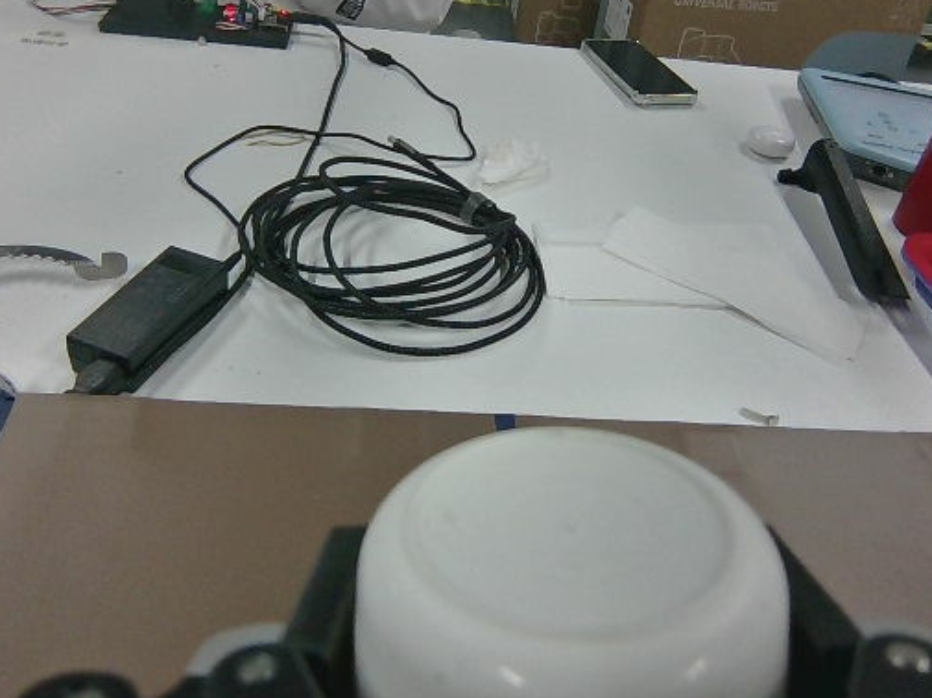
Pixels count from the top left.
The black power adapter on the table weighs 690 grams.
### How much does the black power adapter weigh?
690 grams

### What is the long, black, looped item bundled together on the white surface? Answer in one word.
Cable

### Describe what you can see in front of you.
A rounded white object is held between dark gripper fingers over a brown surface. Beyond it is a white tabletop with a coiled black cable, a black power adapter, loose sheets of paper and a phone-like device. Cardboard boxes and a few other items sit toward the back and right.

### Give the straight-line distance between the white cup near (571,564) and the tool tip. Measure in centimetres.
about 5.0 cm

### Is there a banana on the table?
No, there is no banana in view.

